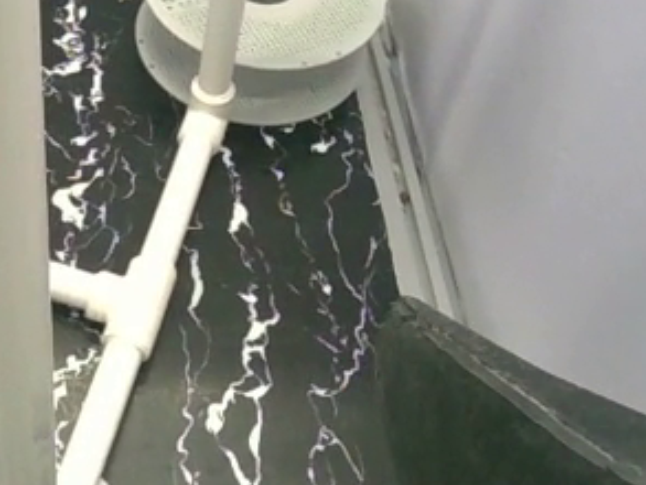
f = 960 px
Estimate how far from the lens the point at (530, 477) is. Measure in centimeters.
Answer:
10.3 cm.
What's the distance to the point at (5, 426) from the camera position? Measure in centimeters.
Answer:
31.9 cm.
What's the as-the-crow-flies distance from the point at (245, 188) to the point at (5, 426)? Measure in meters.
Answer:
0.434 m.
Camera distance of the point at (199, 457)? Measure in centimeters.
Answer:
61.0 cm.
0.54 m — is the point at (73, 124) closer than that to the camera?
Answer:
No.
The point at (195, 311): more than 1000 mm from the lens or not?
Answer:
No.
